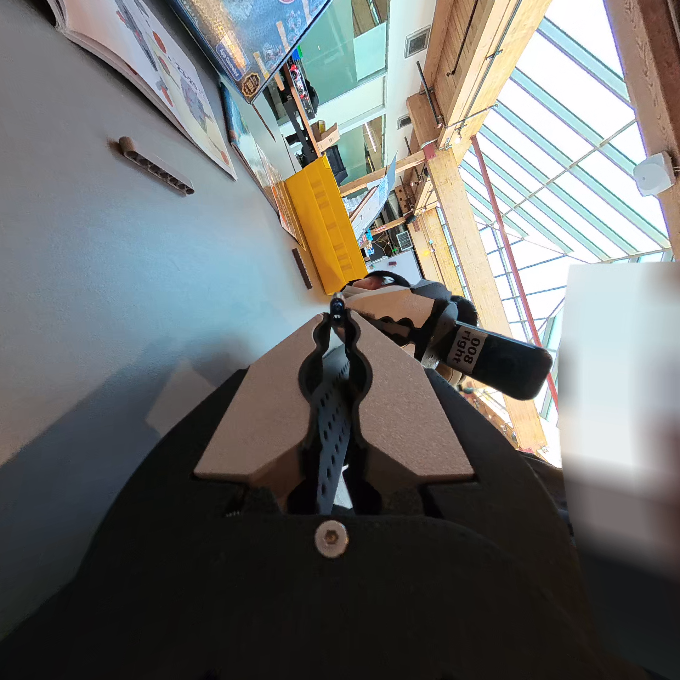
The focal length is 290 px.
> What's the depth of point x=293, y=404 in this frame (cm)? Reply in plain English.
Point x=293, y=404 is at a depth of 8.2 cm.
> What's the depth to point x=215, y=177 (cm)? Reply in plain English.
From where the picture was taken, point x=215, y=177 is about 26.9 cm away.
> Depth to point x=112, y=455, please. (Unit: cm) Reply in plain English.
From the lens, point x=112, y=455 is about 10.0 cm away.
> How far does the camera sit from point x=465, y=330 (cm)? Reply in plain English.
Judging by eye, point x=465, y=330 is 26.8 cm from the camera.
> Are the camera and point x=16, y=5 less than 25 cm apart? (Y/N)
Y
